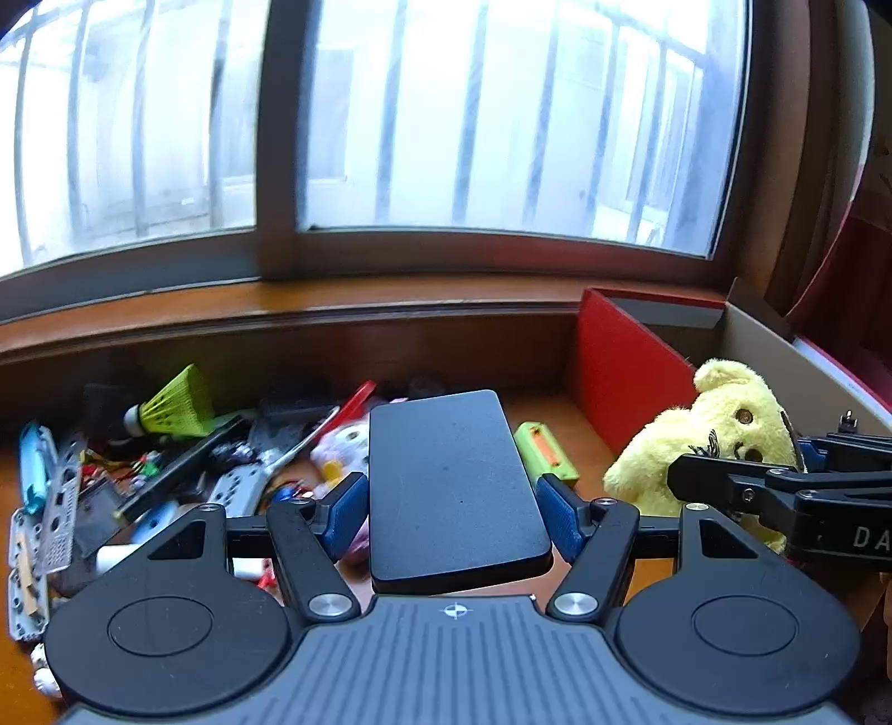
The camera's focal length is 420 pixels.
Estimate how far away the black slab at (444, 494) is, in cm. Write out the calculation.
True span ~ 5.3 cm
Opposite edges: (369, 506), (529, 481)
Span in the image = sqrt((529 - 369)**2 + (506 - 481)**2) = 162 px
Depth = focal length * true span / span in the image = 420 * 5.3 / 162 = 13.7 cm
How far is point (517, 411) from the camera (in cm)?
42.0
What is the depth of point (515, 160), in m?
0.572
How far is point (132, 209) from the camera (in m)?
0.412
